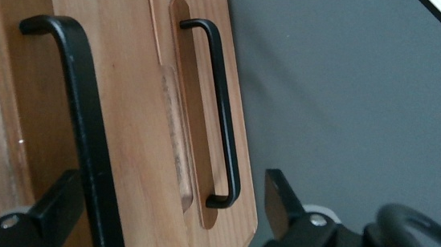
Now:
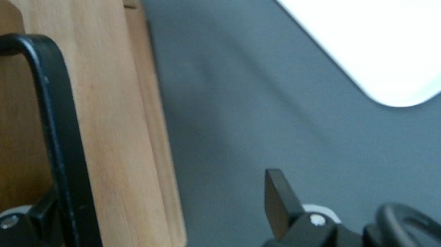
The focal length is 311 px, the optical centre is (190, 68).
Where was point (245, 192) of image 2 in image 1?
[331, 177]
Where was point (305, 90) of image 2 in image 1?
[417, 68]
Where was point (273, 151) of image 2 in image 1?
[370, 134]
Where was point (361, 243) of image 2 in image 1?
on the gripper
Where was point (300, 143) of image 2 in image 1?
[404, 127]
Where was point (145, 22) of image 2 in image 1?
out of view
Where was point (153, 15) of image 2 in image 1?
out of view
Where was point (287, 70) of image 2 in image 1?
[396, 45]
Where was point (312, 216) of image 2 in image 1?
on the gripper
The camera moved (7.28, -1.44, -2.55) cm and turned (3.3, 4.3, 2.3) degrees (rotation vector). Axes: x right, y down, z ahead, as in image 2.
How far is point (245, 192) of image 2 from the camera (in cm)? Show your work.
In image 1: (331, 177)
Lens distortion: small
With the camera's turn undone = (331, 177) rotated by (-3.3, -4.3, -2.3) degrees = (311, 188)
Shift in x = 311 - 245 = 66 px
Pixels from centre = 311 - 190 = 121 px
Depth = (focal length * move right - pixels from centre * move ahead) / shift = (311 * 7.28 - 121 * (-2.55)) / 66 = (2264.08 - (-308.55)) / 66 = 2572.63 / 66 = 39.0 cm
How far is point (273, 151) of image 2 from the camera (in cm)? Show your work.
In image 1: (370, 134)
Lens distortion: small
With the camera's turn undone = (370, 134) rotated by (-3.3, -4.3, -2.3) degrees = (345, 143)
Shift in x = 345 - 273 = 72 px
Pixels from centre = 345 - 190 = 155 px
Depth = (focal length * move right - pixels from centre * move ahead) / shift = (311 * 7.28 - 155 * (-2.55)) / 72 = (2264.08 - (-395.25)) / 72 = 2659.33 / 72 = 36.9 cm
